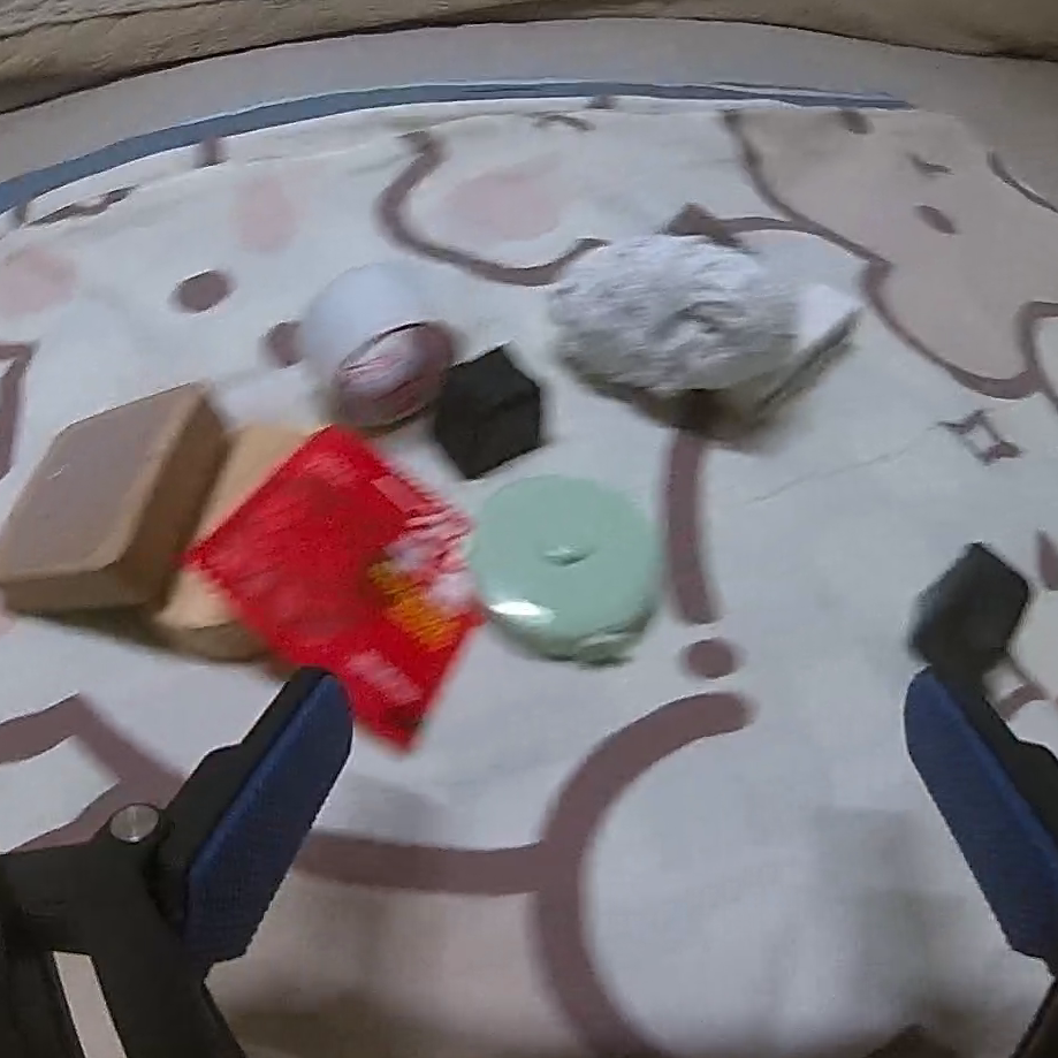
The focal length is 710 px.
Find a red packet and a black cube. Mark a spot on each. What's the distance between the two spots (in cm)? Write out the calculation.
Red packet: pixel (341, 562), depth ~ 15.0 cm
Black cube: pixel (488, 417), depth ~ 18.6 cm
Difference across the image ~ 4.5 cm
Depth difference = 18.6 - 15.0 = 3.6 cm
Total distance = sqrt(difference across the image**2 + depth difference**2) = sqrt(4.5**2 + 3.6**2) = 5.8 cm
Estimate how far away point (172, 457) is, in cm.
14.7
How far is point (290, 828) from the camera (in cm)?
8.2
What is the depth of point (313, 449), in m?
0.164
